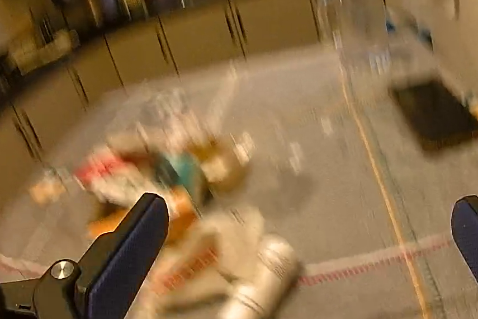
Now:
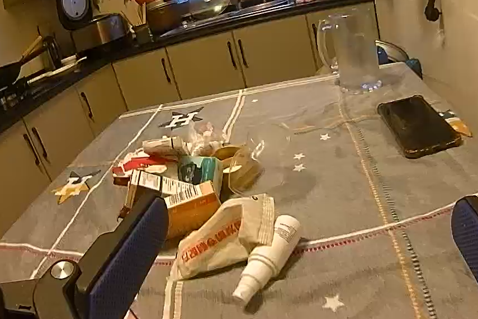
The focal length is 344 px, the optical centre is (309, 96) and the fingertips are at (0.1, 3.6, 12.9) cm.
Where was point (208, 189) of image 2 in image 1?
[185, 203]
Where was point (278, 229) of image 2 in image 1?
[265, 259]
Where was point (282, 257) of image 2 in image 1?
[271, 297]
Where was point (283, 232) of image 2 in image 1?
[272, 264]
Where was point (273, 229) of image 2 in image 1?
[259, 261]
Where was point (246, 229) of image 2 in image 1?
[226, 261]
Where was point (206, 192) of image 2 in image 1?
[182, 207]
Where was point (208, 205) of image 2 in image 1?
[184, 222]
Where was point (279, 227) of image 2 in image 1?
[267, 256]
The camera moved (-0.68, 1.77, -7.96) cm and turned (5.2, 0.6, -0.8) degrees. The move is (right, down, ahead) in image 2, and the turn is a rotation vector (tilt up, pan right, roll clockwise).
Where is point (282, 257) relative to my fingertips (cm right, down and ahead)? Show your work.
Match in image 1: (271, 297)
Lens distortion: too large to triangulate
Depth ≈ 27.6 cm
Right of the camera ≈ -2.3 cm
Down from the camera ≈ 14.1 cm
Offset = (right, down, depth) - fingertips = (-2.3, 14.1, 27.6) - (0.1, 3.6, 12.9) = (-2.4, 10.5, 14.7) cm
Between the fingers? no
